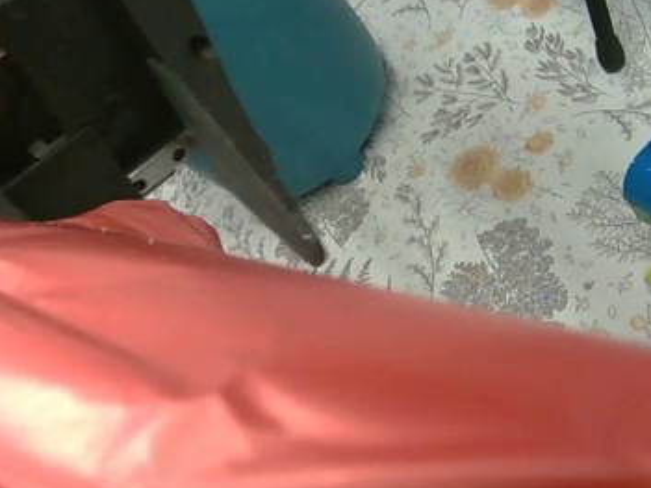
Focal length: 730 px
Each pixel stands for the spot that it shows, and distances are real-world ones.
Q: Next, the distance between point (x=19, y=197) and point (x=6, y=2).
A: I'd say 0.062 m.
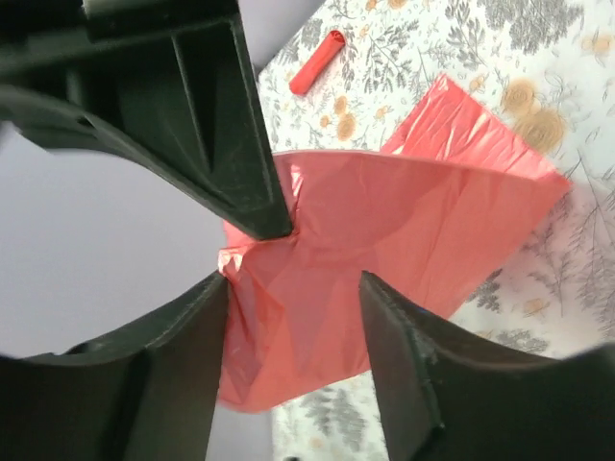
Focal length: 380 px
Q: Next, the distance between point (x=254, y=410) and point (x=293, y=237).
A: I'd say 0.068 m.
